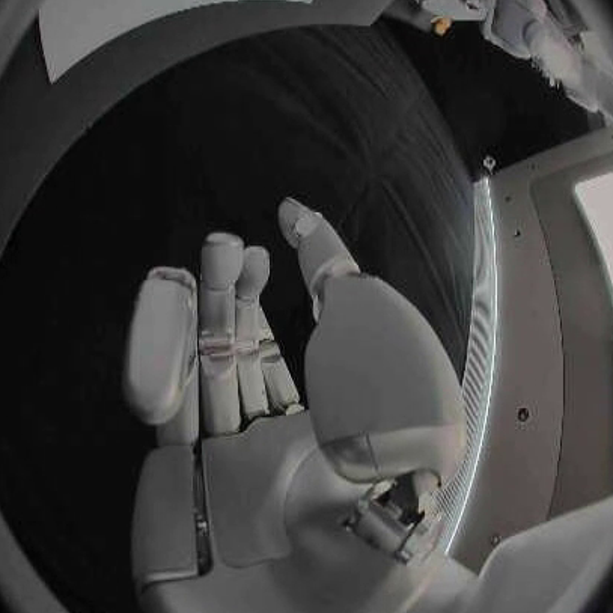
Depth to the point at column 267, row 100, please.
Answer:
about 0.657 meters
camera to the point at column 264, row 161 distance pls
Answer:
about 0.659 meters
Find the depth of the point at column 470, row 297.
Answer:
about 1.556 meters
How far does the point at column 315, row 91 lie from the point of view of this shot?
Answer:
about 0.769 meters
